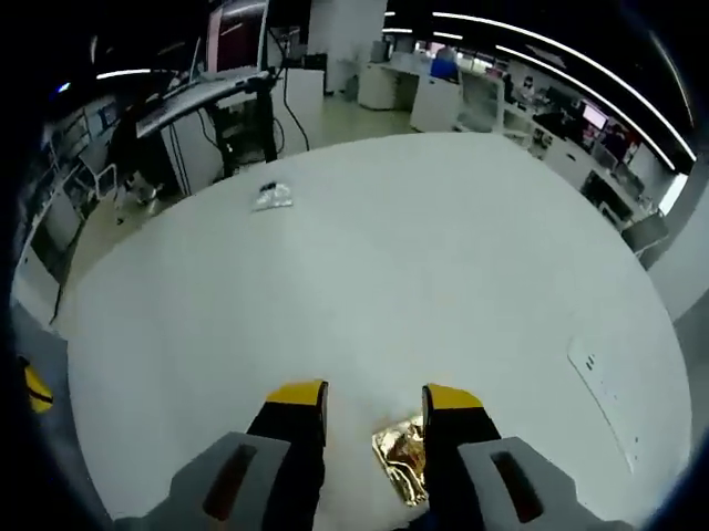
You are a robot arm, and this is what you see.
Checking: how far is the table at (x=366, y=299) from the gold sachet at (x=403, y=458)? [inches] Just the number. 5.1
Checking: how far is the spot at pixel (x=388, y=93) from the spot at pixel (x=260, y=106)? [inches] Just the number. 120.0
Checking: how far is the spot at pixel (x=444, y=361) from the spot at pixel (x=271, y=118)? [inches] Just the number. 26.3
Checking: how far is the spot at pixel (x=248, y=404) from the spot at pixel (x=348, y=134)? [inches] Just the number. 97.2
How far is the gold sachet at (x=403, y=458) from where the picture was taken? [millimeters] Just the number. 122
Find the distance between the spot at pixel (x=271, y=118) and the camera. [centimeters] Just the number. 48.3
